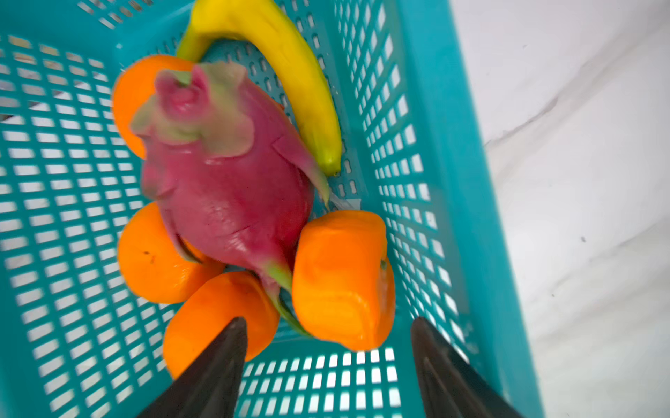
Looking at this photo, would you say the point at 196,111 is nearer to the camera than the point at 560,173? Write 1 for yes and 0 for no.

1

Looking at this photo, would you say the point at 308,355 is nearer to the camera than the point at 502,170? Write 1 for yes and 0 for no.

0

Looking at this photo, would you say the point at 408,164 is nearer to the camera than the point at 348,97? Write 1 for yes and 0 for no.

1

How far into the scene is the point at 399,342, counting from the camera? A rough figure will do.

17 cm

